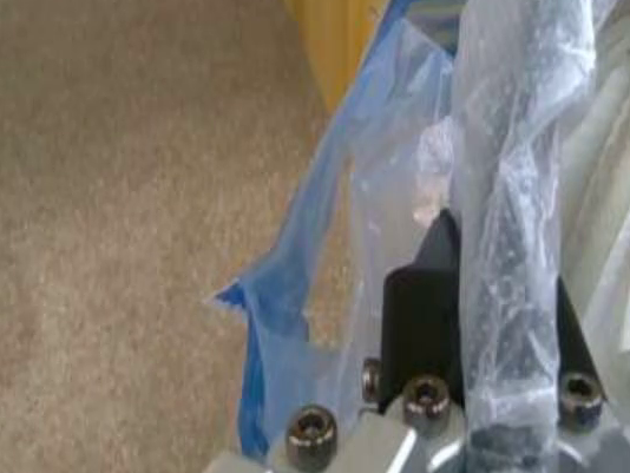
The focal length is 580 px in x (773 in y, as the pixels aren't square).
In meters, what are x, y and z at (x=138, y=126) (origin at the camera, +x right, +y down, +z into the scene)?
(-0.188, -0.089, 0.670)

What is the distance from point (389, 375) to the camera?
10.6 centimetres

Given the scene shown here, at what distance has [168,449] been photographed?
0.478 m

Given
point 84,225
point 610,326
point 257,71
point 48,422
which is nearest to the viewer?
point 610,326

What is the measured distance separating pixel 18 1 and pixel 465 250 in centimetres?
81.8

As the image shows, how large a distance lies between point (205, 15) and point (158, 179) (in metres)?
0.221

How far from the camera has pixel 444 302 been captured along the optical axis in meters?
0.113

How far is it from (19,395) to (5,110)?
28.3cm

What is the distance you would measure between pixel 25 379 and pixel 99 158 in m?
0.198

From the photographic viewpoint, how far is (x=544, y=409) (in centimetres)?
9.0

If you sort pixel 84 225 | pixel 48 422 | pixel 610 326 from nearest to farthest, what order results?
1. pixel 610 326
2. pixel 48 422
3. pixel 84 225

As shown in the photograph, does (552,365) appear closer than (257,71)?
Yes

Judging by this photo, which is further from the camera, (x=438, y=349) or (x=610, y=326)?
(x=610, y=326)

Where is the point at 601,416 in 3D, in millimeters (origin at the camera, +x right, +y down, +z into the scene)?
(49, 23, 92)

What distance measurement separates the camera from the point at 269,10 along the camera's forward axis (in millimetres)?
778

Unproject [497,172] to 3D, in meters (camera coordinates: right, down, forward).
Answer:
(0.033, -0.009, 0.102)

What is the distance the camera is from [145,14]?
776 mm

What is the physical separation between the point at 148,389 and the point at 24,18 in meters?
0.451

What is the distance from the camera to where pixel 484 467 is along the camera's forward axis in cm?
9.2

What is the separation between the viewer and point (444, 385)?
10.0 cm

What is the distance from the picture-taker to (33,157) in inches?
25.58

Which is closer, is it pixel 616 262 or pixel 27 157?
pixel 616 262

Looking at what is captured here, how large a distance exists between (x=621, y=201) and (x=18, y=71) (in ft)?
2.379
